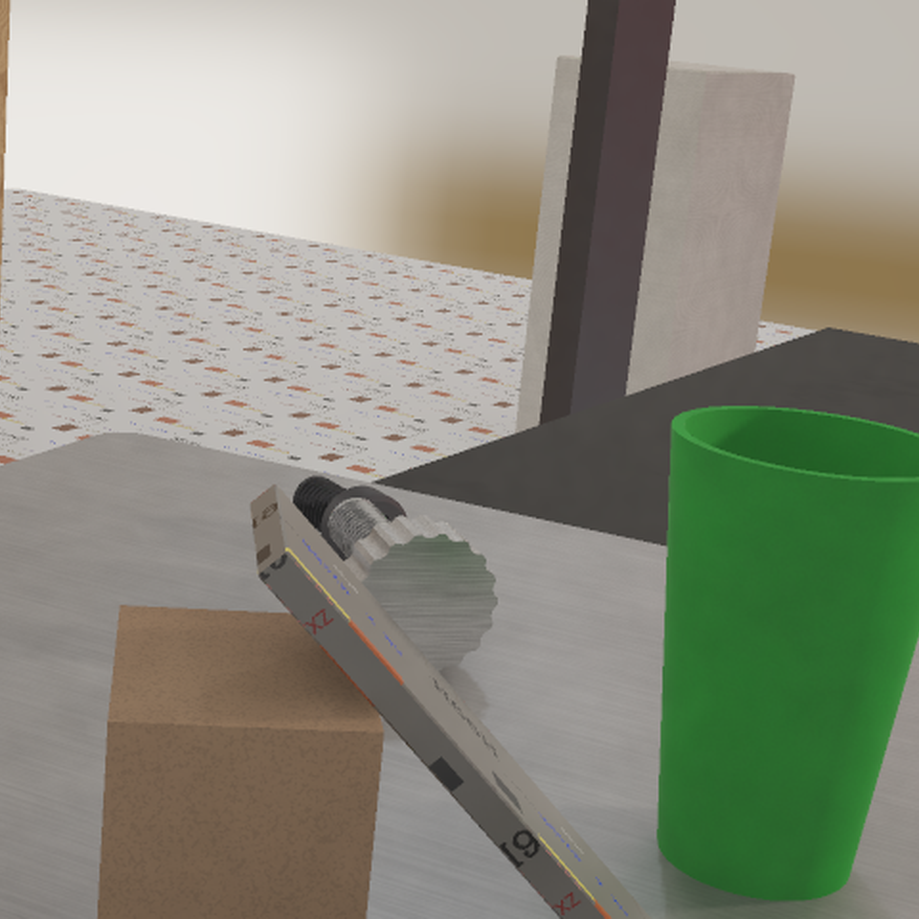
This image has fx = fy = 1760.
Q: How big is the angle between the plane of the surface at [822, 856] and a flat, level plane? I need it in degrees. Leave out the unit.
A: 84
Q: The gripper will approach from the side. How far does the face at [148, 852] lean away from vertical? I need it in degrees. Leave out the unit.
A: 0
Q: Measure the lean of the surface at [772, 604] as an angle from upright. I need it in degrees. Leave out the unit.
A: 6
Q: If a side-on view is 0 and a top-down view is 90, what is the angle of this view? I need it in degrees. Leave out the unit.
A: 15
